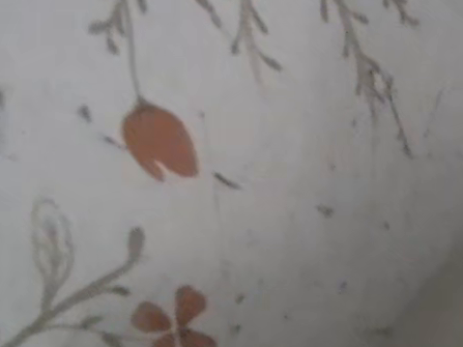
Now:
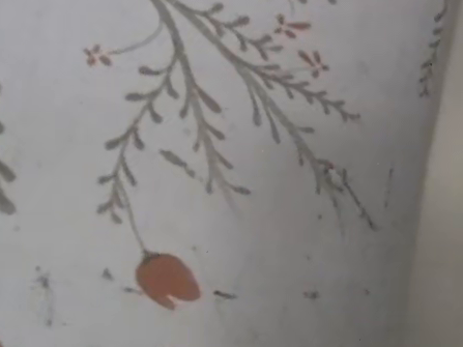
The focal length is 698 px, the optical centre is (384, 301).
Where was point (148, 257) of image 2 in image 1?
[142, 107]
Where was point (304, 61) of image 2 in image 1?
out of view
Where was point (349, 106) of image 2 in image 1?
[410, 7]
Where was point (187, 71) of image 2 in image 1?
out of view
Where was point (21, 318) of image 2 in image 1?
out of view
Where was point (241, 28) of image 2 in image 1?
out of view
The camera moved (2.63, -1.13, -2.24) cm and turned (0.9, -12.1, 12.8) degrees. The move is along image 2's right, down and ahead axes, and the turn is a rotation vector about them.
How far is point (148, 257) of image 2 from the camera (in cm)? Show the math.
In image 1: (142, 107)
Lens distortion: small, but non-square pixels can throw off triangulation
Depth by eye ≈ 13.2 cm
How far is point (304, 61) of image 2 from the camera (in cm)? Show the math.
In image 1: out of view, so can't triangulate
Depth by eye ≈ 13.9 cm
